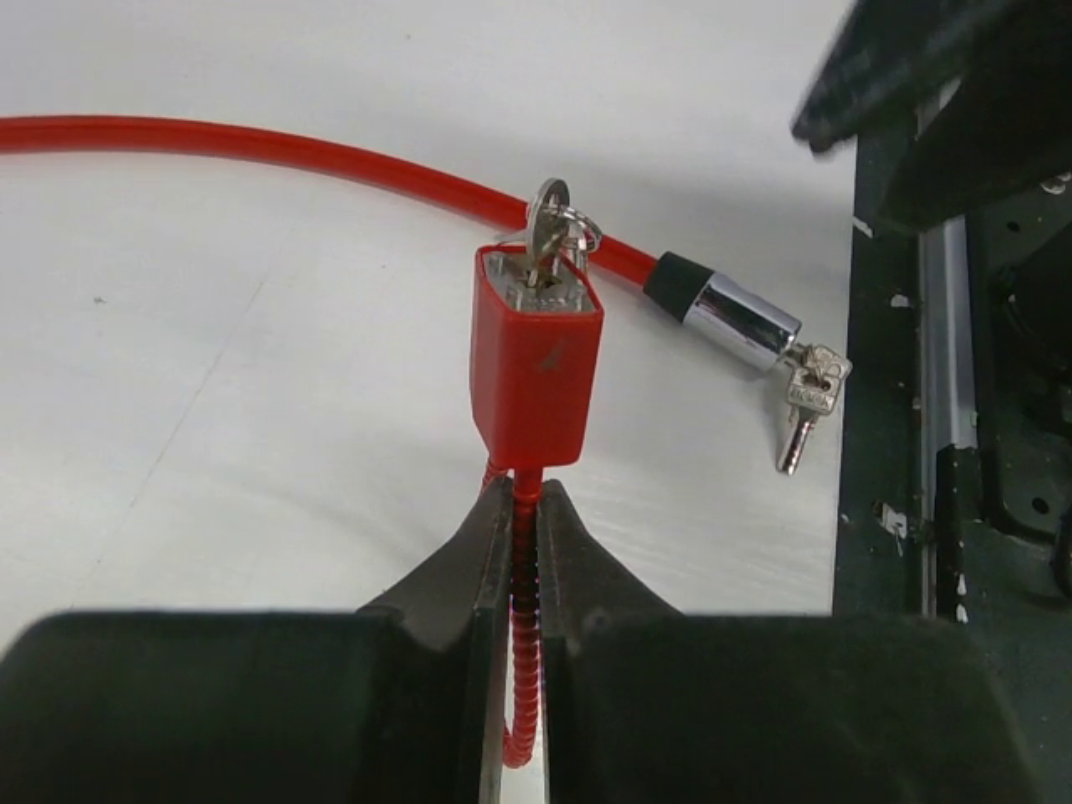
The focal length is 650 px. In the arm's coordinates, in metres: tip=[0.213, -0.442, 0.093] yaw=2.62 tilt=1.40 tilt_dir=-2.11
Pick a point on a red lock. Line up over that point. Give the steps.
Red lock: pixel (538, 319)
Where the gripper would land: (524, 492)
Offset right in the image ≈ -0.002 m
Offset up in the image ≈ 0.004 m
Image right, in the arm's axes = (cos(yaw), sin(yaw)) = (cos(2.62), sin(2.62)) = (-0.867, 0.498)
Image up, in the arm's axes = (-sin(yaw), cos(yaw)) = (-0.498, -0.867)
Move = offset right * image right + offset up * image up = -0.002 * (-0.867, 0.498) + 0.004 * (-0.498, -0.867) = (0.000, -0.004) m
New position = tip + move = (0.213, -0.442) + (0.000, -0.004) = (0.213, -0.446) m
Length of the move = sqrt(0.000^2 + (-0.004)^2) = 0.004 m
Already lined up (within 0.02 m)? 0.004 < 0.02, so yes
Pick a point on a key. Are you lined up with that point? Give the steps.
Key: pixel (821, 369)
Where the gripper would land: (524, 492)
Offset right in the image ≈ 0.115 m
Offset up in the image ≈ 0.077 m
Image right, in the arm's axes = (cos(yaw), sin(yaw)) = (cos(2.62), sin(2.62)) = (-0.867, 0.498)
Image up, in the arm's axes = (-sin(yaw), cos(yaw)) = (-0.498, -0.867)
Move = offset right * image right + offset up * image up = 0.115 * (-0.867, 0.498) + 0.077 * (-0.498, -0.867) = (-0.138, -0.009) m
New position = tip + move = (0.213, -0.442) + (-0.138, -0.009) = (0.075, -0.451) m
Length of the move = sqrt((-0.138)^2 + (-0.009)^2) = 0.138 m
Lined up (within 0.02 m)? 0.138 >= 0.02, so no
